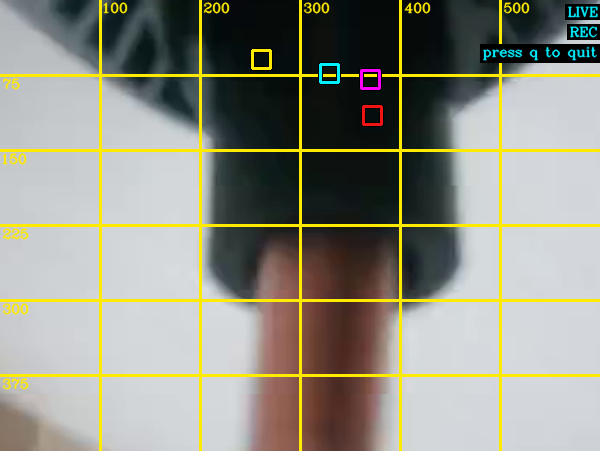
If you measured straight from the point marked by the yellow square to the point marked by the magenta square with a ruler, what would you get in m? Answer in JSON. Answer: {"answer_m": 0.012}
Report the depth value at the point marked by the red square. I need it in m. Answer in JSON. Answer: {"answer_m": 0.072}
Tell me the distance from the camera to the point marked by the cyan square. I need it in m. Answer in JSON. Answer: {"answer_m": 0.073}
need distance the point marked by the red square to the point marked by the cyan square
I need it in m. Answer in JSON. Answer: {"answer_m": 0.006}
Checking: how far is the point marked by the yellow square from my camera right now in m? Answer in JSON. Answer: {"answer_m": 0.076}
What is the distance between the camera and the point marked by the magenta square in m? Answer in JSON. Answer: {"answer_m": 0.073}
